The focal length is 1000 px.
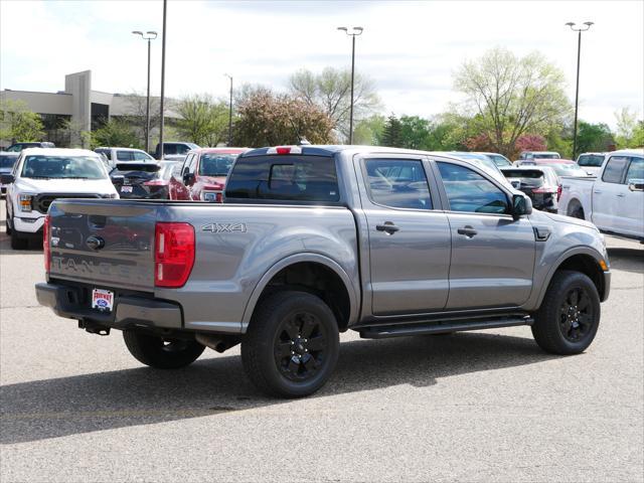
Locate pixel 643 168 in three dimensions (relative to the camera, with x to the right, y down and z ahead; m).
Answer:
(5.99, -1.36, 18.66)

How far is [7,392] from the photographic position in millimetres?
7262

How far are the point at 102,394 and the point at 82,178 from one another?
12.7 m

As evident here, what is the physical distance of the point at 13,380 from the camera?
7.66 m

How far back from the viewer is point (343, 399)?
286 inches

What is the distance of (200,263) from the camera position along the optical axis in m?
6.67

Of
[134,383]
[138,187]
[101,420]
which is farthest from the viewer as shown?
[138,187]

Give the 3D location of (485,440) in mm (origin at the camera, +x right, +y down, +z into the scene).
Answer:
(1011, 1229, 6188)

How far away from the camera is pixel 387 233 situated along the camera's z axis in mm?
7773

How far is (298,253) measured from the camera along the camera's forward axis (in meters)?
7.17

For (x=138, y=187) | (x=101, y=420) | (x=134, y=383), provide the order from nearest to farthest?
1. (x=101, y=420)
2. (x=134, y=383)
3. (x=138, y=187)

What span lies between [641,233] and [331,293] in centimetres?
1220

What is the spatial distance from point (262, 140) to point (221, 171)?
36.3 m

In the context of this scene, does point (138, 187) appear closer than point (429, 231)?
No

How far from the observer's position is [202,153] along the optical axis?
19.6m

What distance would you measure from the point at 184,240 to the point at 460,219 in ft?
8.81

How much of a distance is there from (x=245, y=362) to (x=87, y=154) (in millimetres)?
13903

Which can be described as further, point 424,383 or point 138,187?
point 138,187

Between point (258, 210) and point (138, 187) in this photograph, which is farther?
point (138, 187)

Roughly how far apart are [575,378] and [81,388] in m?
3.92

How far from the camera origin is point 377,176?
26.1ft

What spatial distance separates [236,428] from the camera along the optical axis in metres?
6.40

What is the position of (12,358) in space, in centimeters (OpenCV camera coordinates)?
(-263, 100, 852)
